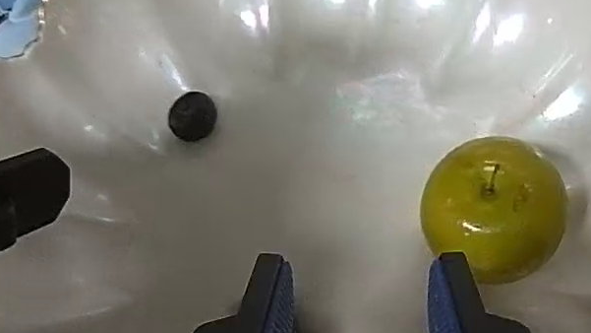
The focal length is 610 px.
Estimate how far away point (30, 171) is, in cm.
12.2
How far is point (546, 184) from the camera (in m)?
0.178
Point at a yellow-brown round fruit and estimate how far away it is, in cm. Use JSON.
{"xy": [496, 200], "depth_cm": 17.8}
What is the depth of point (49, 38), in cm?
23.5
